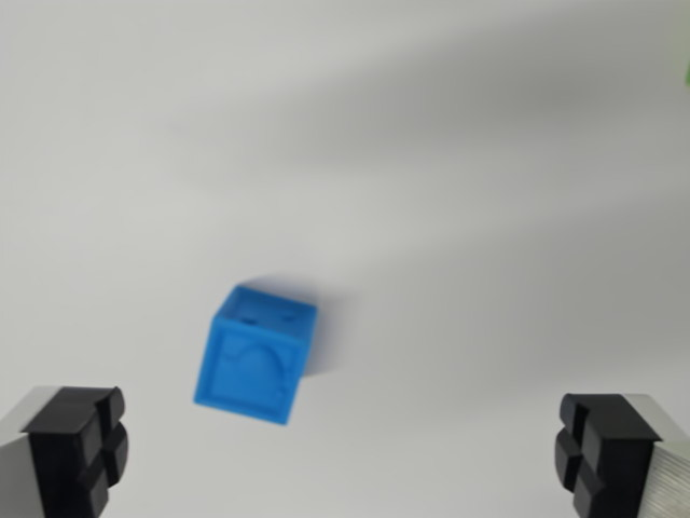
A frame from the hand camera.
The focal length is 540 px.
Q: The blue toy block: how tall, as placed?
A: 53 mm
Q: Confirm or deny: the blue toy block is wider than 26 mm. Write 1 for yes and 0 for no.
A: 1
